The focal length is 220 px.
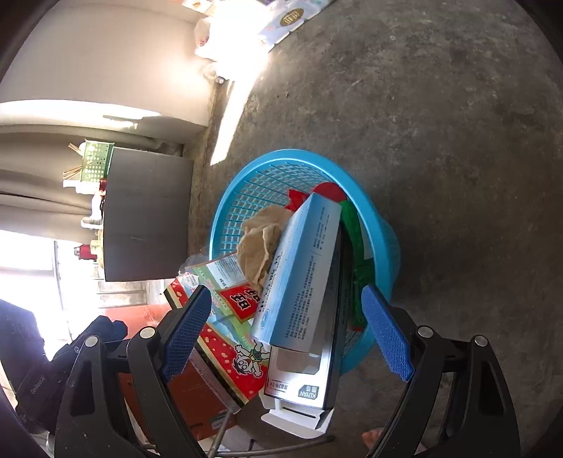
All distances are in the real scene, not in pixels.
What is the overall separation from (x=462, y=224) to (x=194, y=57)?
1156 millimetres

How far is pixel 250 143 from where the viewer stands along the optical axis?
604mm

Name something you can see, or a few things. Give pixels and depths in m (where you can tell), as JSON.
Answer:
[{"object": "paper", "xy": [259, 247], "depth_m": 0.254}, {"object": "blue box", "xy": [303, 274]}]

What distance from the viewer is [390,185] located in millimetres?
338

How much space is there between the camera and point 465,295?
0.243m

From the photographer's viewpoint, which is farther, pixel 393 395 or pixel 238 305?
pixel 393 395

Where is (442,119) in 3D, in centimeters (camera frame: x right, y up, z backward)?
(26.8, 19.4, -26.1)

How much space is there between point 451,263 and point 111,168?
3.446ft

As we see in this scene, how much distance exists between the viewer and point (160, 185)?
2.563 feet

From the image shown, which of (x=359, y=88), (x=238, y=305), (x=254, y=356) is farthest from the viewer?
(x=359, y=88)

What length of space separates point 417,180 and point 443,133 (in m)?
0.101

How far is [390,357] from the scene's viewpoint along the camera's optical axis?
0.071 metres

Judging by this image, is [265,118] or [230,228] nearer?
[230,228]

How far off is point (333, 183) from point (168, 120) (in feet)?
2.838

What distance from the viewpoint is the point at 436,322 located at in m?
0.271

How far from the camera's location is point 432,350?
2.25 inches

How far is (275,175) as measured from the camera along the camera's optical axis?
26.6 cm

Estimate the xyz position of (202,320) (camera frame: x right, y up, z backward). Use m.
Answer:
(-0.043, -0.044, -0.096)
